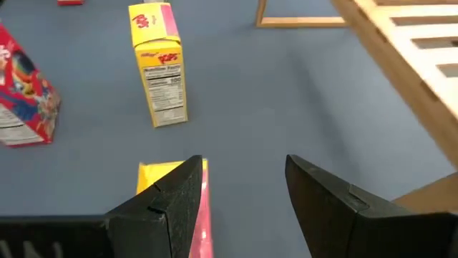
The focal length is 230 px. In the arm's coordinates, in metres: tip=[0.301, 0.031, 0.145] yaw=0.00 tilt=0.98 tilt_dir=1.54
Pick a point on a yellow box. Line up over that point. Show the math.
Yellow box: pixel (152, 174)
Going straight down, the gripper lands at: (229, 236)
Error right in the picture: about -0.054 m
Error up in the picture: about 0.009 m
Picture right, in the arm's axes = (cos(yaw), sin(yaw)) = (cos(0.00), sin(0.00)) = (1.000, 0.000)
Picture up, in the arm's axes = (-sin(yaw), cos(yaw)) = (0.000, 1.000)
Move = error right * picture right + error up * picture up = -0.054 * (1.000, 0.000) + 0.009 * (0.000, 1.000) = (-0.054, 0.009) m
Goal = tip + move = (0.301, 0.031) + (-0.054, 0.009) = (0.247, 0.040) m
Distance to move = sqrt((-0.054)^2 + 0.009^2) = 0.055 m
Already lined up (within 0.02 m)? 0.055 >= 0.02, so no
